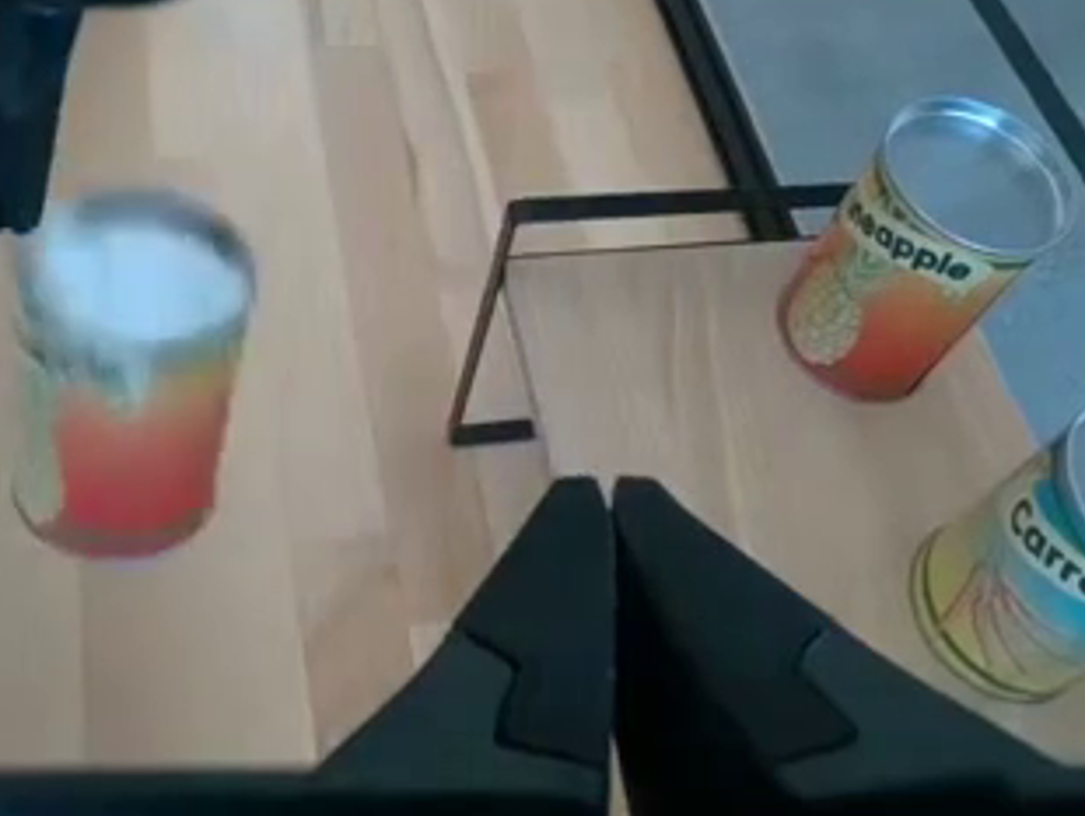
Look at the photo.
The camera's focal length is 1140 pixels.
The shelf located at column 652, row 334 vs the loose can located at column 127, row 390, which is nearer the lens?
The loose can is closest.
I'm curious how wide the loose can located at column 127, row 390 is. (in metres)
Just about 0.056 m.
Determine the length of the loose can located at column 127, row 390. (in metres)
Looks like 0.111 m.
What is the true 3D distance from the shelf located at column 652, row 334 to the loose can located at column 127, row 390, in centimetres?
Roughly 21.3 cm in a straight line.
